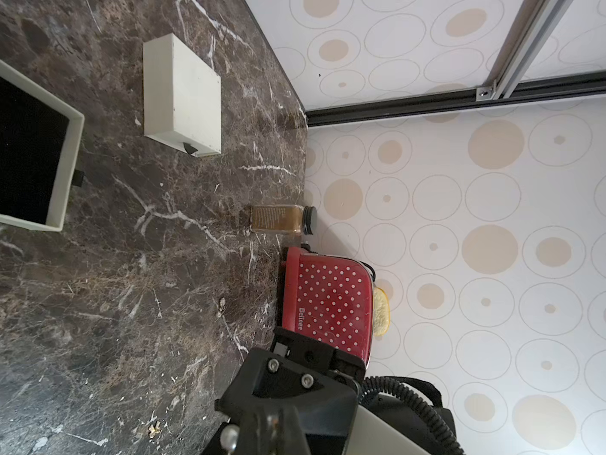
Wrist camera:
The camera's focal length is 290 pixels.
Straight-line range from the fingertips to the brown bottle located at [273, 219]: 385 mm.
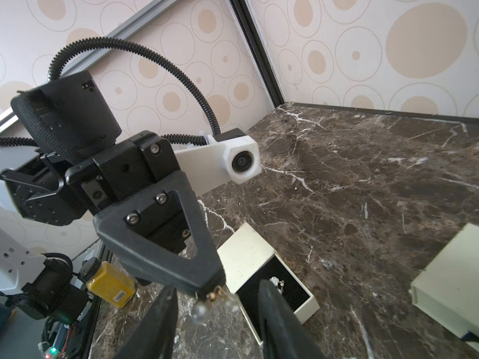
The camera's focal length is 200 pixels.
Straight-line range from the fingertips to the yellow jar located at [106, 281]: 384 mm.
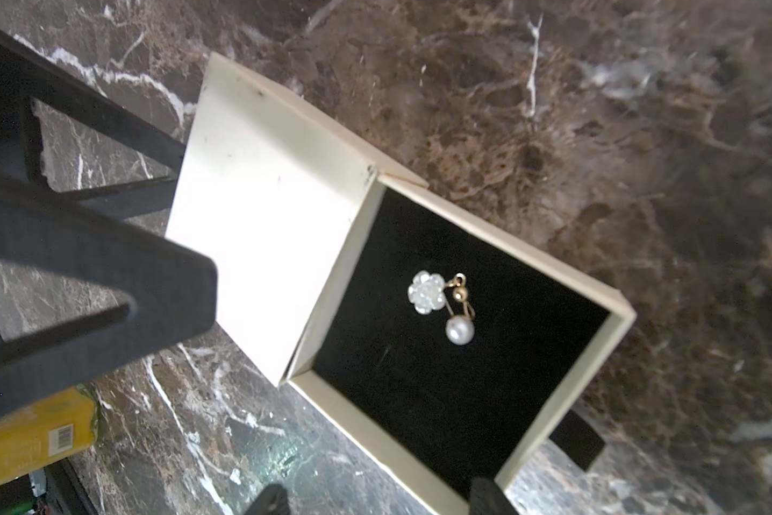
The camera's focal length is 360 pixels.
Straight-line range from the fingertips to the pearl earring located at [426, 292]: 55 mm.
